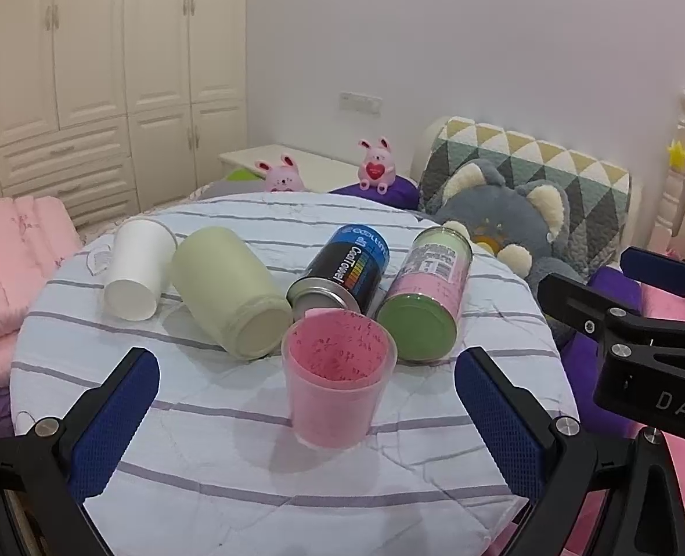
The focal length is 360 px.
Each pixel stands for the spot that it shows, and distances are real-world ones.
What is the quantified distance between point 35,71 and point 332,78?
1535 mm

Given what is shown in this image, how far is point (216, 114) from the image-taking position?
1937 mm

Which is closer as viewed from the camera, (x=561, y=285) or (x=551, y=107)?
(x=561, y=285)

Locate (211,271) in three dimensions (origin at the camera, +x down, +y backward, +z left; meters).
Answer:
(-0.004, -0.265, 0.102)

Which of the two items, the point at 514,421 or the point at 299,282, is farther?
the point at 299,282

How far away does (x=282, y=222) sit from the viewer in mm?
486

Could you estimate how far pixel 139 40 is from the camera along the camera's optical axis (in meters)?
1.370

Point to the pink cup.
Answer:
[339,382]

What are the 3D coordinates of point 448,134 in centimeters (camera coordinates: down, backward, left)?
(-45.9, -107.4, -35.7)

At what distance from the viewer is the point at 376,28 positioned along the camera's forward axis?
123.4 cm

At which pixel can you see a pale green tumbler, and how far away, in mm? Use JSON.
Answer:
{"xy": [229, 292], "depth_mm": 253}

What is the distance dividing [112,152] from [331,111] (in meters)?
1.214

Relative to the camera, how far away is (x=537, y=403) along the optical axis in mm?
80

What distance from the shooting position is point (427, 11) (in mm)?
1052

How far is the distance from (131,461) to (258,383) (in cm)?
10.9

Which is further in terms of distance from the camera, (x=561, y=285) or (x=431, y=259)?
(x=431, y=259)

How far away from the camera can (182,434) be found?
201 mm

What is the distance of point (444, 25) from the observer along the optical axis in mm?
1040

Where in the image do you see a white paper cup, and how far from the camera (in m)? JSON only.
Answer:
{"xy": [137, 269], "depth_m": 0.274}

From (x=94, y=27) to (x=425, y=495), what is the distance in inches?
83.95

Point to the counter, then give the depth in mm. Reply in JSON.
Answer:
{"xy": [255, 493], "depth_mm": 175}
